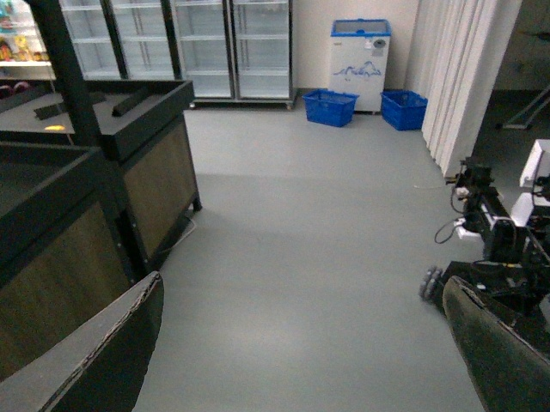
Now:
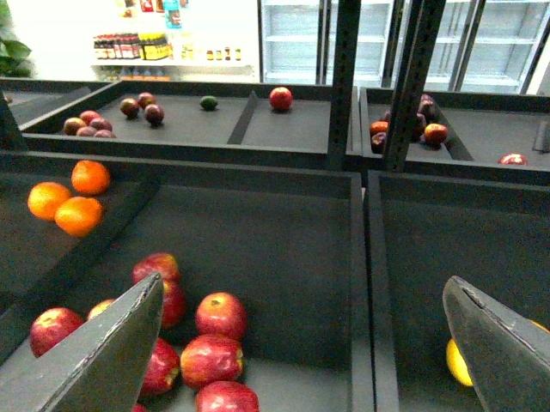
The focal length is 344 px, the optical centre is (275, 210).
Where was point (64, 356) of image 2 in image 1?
on the gripper
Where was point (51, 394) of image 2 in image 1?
on the gripper
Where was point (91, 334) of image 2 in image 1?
on the gripper
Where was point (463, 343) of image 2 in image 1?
on the gripper
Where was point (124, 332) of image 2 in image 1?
on the gripper
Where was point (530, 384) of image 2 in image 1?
on the gripper
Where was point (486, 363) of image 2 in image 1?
on the gripper
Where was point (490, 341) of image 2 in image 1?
on the gripper
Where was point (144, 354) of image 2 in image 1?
on the gripper
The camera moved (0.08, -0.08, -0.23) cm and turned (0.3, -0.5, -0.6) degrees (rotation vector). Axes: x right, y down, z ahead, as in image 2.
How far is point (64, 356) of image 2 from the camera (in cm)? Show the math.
In image 1: it moves with the camera, so can't triangulate
Estimated depth ≈ 6.6 cm
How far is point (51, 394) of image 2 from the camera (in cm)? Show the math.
In image 1: it moves with the camera, so can't triangulate
Estimated depth ≈ 5.8 cm
